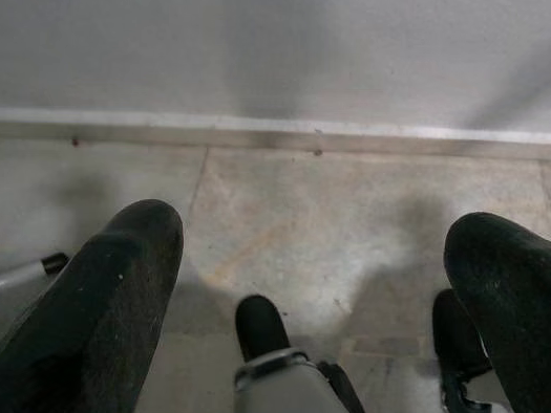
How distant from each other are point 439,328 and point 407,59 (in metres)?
0.414

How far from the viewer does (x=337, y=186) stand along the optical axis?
0.664m

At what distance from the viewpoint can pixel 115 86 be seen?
1.646ft

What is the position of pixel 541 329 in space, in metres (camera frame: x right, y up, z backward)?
(0.043, -0.020, -0.069)

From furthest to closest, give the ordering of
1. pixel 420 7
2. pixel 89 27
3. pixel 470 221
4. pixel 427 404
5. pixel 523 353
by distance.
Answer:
pixel 427 404
pixel 89 27
pixel 420 7
pixel 470 221
pixel 523 353

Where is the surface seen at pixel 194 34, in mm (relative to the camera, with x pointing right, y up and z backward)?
(-73, 158, -384)

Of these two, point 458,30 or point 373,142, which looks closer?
point 458,30

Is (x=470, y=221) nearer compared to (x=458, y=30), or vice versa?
(x=470, y=221)

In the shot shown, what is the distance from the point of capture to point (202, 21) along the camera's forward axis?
1.199 ft

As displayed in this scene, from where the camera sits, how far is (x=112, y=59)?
17.25 inches

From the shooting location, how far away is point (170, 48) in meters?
0.412

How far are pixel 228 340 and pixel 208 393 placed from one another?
7.9 cm

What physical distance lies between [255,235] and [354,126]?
22.0 cm

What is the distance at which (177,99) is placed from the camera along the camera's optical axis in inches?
21.24

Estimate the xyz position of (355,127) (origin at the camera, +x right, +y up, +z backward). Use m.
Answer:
(0.117, 0.116, -0.612)

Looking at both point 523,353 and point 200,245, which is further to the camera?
point 200,245

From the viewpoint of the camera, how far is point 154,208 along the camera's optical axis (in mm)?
96

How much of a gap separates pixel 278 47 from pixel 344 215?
32.4 cm

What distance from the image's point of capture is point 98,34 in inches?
15.45

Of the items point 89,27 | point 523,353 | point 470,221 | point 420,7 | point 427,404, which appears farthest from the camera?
point 427,404

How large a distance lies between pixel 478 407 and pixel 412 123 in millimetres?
414

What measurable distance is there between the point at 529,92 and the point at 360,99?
0.624ft

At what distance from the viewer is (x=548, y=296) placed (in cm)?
6.7
